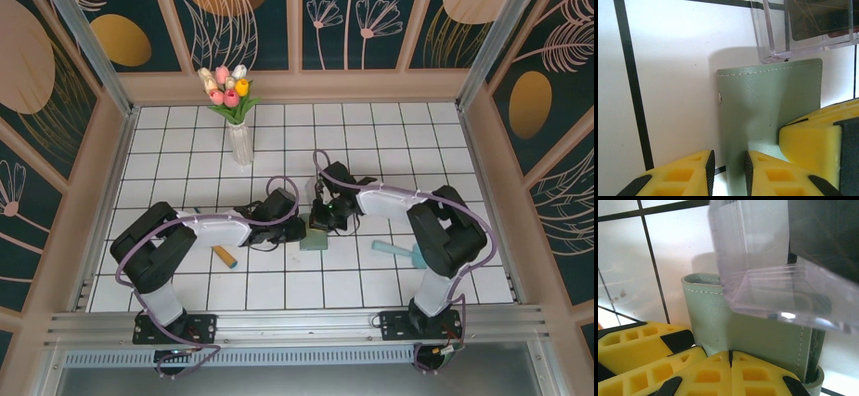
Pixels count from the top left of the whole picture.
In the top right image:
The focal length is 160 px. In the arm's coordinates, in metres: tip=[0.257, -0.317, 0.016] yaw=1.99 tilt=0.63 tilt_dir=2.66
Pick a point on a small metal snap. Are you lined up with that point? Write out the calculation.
Small metal snap: at (719, 97)
Spot straight below the gripper: (728, 156)
Error right in the picture ≈ -0.005 m
Error up in the picture ≈ 0.036 m
Picture right, in the arm's axes = (cos(yaw), sin(yaw)) = (cos(1.99), sin(1.99)) = (-0.407, 0.913)
Picture up, in the arm's axes = (-sin(yaw), cos(yaw)) = (-0.913, -0.407)
Move = error right × picture right + error up × picture up = -0.005 × (-0.407, 0.913) + 0.036 × (-0.913, -0.407) = (-0.031, -0.019) m
New position = tip + move = (0.257, -0.317) + (-0.031, -0.019) = (0.226, -0.336) m
Length of the move = √((-0.031)² + (-0.019)²) = 0.036 m
Lined up (within 0.02 m)? 0.036 ≥ 0.02, so no
